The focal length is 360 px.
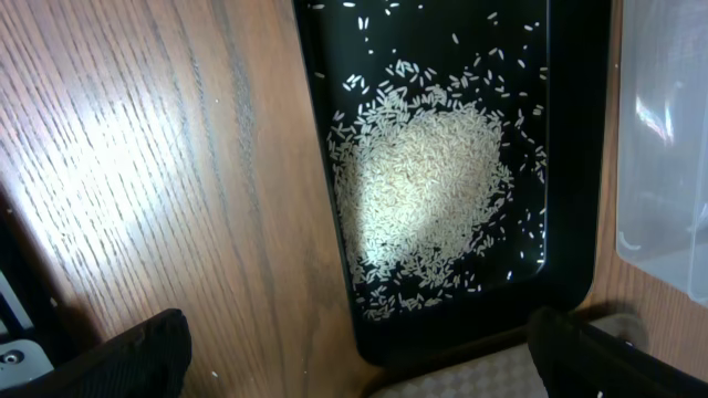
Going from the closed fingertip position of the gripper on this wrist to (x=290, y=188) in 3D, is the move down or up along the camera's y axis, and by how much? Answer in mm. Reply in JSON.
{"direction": "up", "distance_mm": 42}

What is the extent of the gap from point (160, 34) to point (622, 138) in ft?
1.10

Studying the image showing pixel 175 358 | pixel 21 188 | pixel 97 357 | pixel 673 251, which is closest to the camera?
pixel 97 357

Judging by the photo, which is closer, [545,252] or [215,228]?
[215,228]

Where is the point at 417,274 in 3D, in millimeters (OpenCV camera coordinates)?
(47, 58, 281)

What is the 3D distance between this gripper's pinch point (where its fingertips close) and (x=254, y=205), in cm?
16.2

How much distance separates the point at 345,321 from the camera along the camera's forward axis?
0.28 metres

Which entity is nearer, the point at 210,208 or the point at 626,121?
the point at 210,208

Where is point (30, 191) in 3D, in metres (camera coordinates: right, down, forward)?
(-0.191, -0.005, 0.208)

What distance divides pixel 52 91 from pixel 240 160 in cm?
10.6

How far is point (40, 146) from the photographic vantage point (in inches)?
7.97

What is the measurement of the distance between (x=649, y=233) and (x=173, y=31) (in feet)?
1.22

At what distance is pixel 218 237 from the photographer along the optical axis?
24.0 cm

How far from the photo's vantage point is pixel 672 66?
0.772ft

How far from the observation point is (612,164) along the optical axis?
29.4cm

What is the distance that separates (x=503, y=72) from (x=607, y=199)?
0.503 ft

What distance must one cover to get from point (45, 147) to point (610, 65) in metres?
0.38

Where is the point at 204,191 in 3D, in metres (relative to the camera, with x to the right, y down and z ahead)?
(-0.098, -0.005, 0.230)

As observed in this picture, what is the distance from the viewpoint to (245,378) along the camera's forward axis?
0.28 m

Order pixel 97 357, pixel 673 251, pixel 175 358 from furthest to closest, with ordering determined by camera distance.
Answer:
pixel 673 251, pixel 175 358, pixel 97 357

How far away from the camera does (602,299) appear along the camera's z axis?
33.8cm

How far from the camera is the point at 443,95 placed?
0.24 metres

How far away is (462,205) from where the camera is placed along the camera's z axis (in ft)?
0.89

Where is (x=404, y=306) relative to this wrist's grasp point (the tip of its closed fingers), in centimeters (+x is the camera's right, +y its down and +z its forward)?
(3.9, 5.2, 19.2)

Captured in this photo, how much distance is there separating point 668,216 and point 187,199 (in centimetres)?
34.4

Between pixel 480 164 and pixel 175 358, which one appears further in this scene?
pixel 480 164

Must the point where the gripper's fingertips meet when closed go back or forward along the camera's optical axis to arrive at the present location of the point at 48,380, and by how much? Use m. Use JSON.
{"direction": "back", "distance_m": 0.034}
